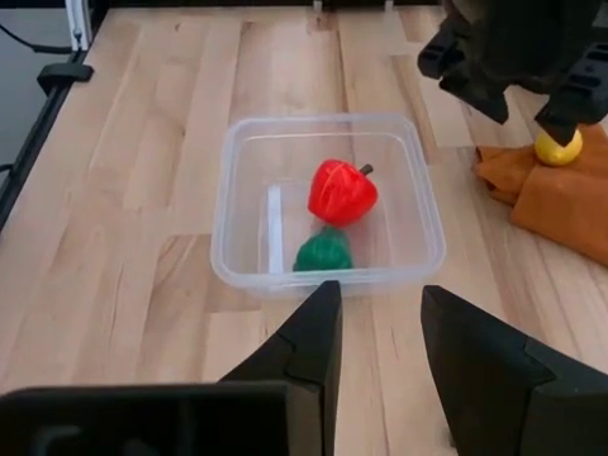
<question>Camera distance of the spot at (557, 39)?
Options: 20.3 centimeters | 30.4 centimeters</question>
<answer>20.3 centimeters</answer>
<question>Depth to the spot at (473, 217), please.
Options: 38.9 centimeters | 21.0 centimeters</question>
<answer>38.9 centimeters</answer>
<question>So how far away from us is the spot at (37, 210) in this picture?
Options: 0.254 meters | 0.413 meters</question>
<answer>0.413 meters</answer>
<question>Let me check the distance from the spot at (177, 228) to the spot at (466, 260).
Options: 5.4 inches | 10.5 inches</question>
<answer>10.5 inches</answer>
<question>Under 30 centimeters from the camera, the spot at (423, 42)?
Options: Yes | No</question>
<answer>No</answer>
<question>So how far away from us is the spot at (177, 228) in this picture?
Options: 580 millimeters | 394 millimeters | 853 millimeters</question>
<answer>394 millimeters</answer>
